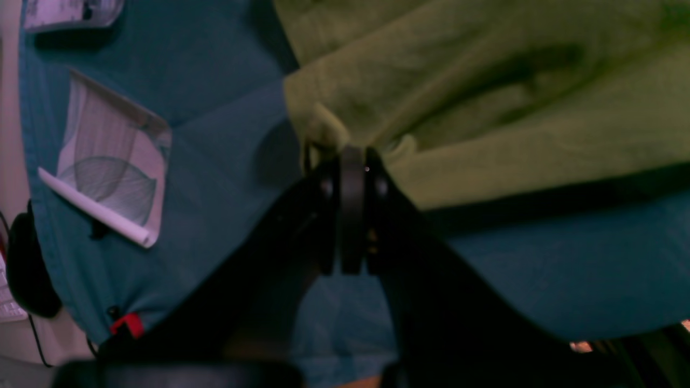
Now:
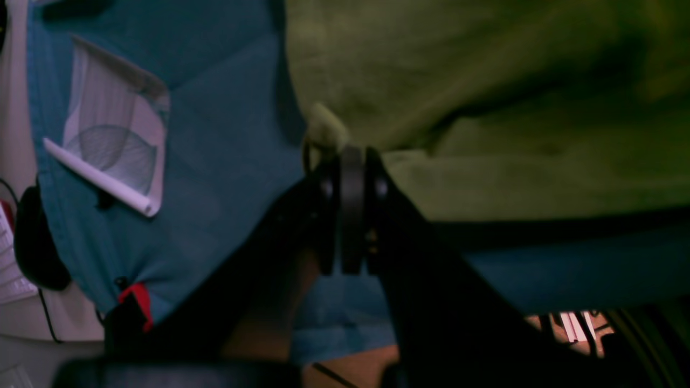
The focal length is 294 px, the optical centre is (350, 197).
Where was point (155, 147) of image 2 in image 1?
[155, 180]
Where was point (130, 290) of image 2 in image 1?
[123, 320]
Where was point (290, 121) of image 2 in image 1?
[290, 163]
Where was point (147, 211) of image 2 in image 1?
[145, 242]
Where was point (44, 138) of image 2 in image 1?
[38, 167]
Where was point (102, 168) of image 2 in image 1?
[98, 198]
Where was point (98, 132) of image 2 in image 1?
[95, 163]
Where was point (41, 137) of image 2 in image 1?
[35, 166]
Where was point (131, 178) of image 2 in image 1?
[128, 209]
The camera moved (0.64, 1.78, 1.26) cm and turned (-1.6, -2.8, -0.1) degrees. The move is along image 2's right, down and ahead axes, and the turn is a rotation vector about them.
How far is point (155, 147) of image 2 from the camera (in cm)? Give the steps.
Same point in image 1: (155, 180)
Lens distortion: small
Without the rotation = (155, 180) rotated by (1.6, 2.8, 0.1) degrees = (175, 172)
Parallax in y = 172 - 147 = 25 px
Pixels from centre = 172 - 197 = -25 px
Depth = (focal length * move down - pixels from centre * move ahead) / parallax = (294 * 1.78 - (-25) * 1.26) / 25 = (523.32 - (-31.5)) / 25 = 554.82 / 25 = 22.2 cm
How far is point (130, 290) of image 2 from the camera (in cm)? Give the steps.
Same point in image 1: (123, 320)
Lens distortion: small
Without the rotation = (123, 320) rotated by (1.6, 2.8, 0.1) degrees = (147, 306)
Parallax in x = 147 - 130 = 17 px
Pixels from centre = 147 - 350 = -203 px
Depth = (focal length * move right - pixels from centre * move ahead) / parallax = (294 * 0.64 - (-203) * 1.26) / 17 = (188.16 - (-255.78)) / 17 = 443.94 / 17 = 26.1 cm
